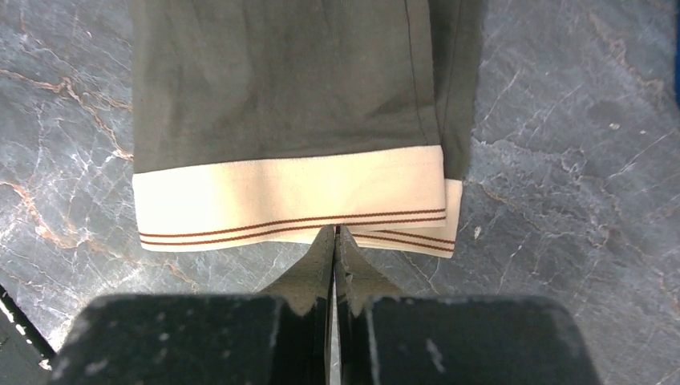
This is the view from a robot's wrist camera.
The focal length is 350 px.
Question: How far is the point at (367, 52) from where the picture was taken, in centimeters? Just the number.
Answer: 15.3

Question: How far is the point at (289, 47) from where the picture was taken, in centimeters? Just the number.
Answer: 15.9

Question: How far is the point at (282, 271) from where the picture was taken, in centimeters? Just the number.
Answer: 17.6

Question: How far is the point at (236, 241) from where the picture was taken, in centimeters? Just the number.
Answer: 16.2

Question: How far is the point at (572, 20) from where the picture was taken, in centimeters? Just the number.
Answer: 15.1

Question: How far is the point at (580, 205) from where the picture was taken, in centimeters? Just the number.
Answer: 15.6

